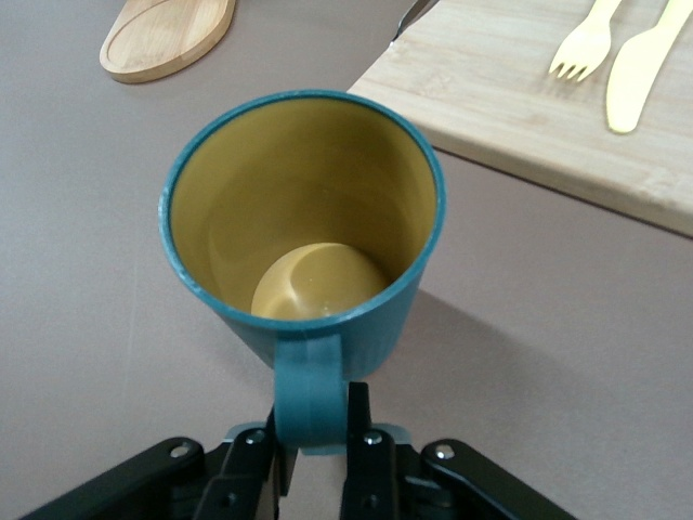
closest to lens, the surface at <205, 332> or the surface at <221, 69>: the surface at <205, 332>
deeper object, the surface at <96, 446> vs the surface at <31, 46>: the surface at <31, 46>
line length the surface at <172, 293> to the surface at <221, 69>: 217 millimetres
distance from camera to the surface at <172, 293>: 250 millimetres
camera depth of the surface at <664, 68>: 224 millimetres
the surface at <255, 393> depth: 206 millimetres
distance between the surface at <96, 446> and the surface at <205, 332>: 76 millimetres
